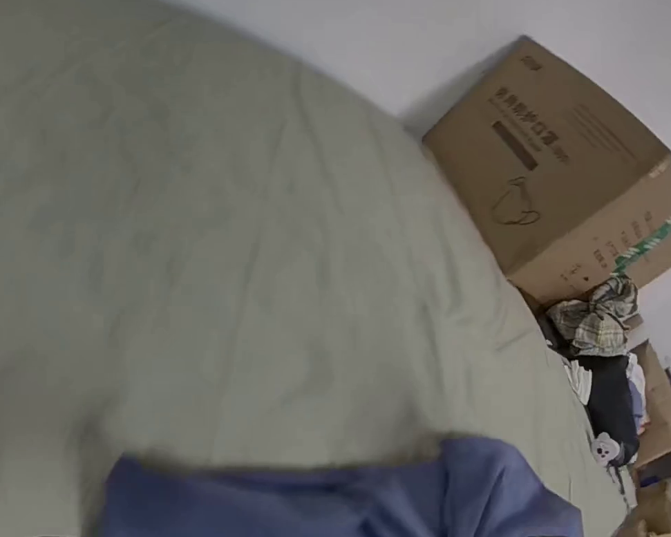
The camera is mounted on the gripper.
[INFO] pixel (393, 290) z-depth (inches): 17.4
[INFO] pixel (600, 262) depth value (inches): 34.2
[INFO] which nearer pixel (417, 186) vs pixel (525, 105): pixel (417, 186)
[INFO] camera distance difference pixel (576, 59) vs pixel (167, 485) (inches): 35.0
[INFO] pixel (487, 57) depth estimate (inches): 41.6
[INFO] direct distance pixel (525, 105)–pixel (393, 290) (inches): 33.0
